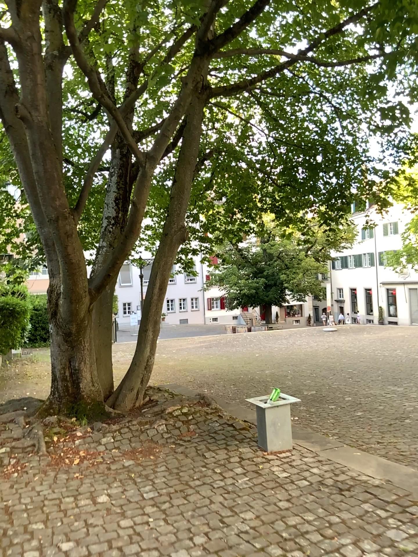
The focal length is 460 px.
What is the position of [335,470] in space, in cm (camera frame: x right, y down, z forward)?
(92, 143, 336)

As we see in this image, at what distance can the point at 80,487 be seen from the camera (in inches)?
127

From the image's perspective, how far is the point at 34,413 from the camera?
4.81 metres

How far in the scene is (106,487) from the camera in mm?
3223

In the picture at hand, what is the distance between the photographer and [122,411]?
15.9ft

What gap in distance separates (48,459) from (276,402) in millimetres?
1937

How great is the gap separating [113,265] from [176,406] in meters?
1.69

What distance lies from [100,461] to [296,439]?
171cm

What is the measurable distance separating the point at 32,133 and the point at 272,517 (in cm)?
345

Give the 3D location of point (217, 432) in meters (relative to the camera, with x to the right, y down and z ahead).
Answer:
(0.09, 1.47, 4.24)

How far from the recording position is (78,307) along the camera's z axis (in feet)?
15.5

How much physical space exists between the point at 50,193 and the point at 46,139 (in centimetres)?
44

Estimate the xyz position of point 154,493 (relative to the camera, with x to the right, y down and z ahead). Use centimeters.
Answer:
(-36, 148, 309)

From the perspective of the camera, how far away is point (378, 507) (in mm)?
2783

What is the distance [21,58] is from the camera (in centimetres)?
368

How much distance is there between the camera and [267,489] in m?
3.07

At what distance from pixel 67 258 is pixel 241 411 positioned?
7.74ft

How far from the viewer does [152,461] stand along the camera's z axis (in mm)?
3684
